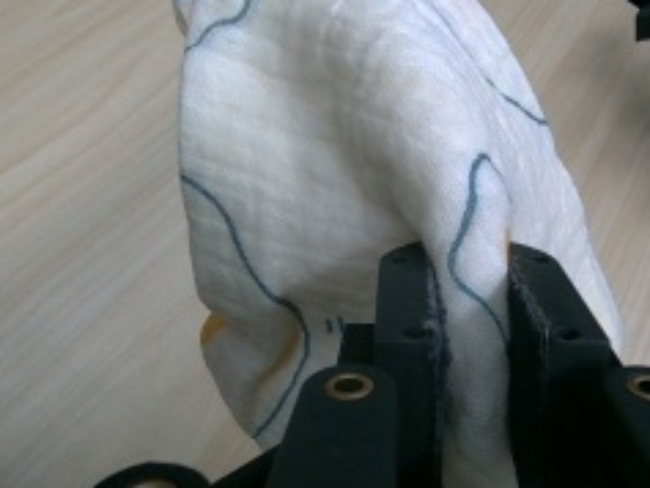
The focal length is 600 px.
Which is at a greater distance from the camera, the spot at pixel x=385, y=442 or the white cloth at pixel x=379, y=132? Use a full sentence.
Looking at the spot at pixel x=385, y=442 and the white cloth at pixel x=379, y=132, the one further back is the white cloth at pixel x=379, y=132.
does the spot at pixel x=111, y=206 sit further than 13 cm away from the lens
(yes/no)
Yes
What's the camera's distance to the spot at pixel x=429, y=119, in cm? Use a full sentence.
In this image, the depth of the spot at pixel x=429, y=119 is roughly 9.2 cm.
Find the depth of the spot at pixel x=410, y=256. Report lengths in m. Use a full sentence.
Measured from the camera, the spot at pixel x=410, y=256 is 0.100 m away.
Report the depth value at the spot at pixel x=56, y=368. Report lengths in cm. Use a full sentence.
The range from the camera to the spot at pixel x=56, y=368 is 25.4 cm.
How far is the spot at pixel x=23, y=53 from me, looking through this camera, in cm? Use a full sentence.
The camera sees the spot at pixel x=23, y=53 at a depth of 32.4 cm.
